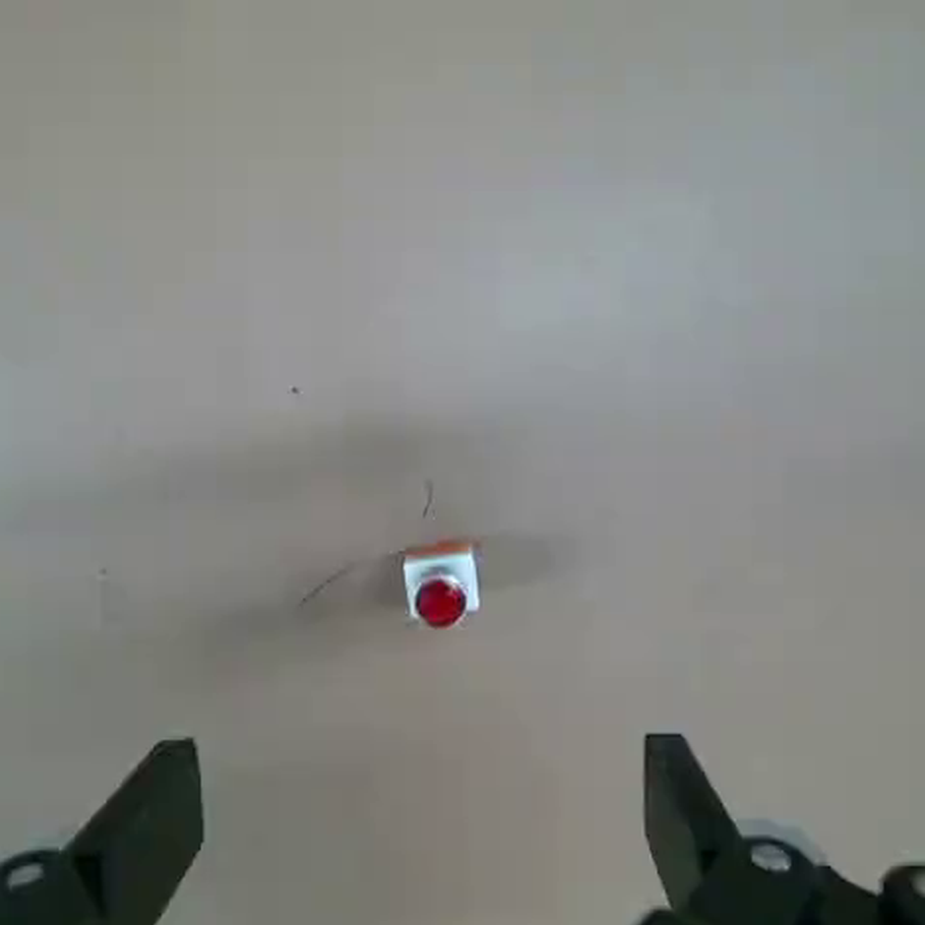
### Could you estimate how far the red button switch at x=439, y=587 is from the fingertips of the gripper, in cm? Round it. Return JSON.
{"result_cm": 22}

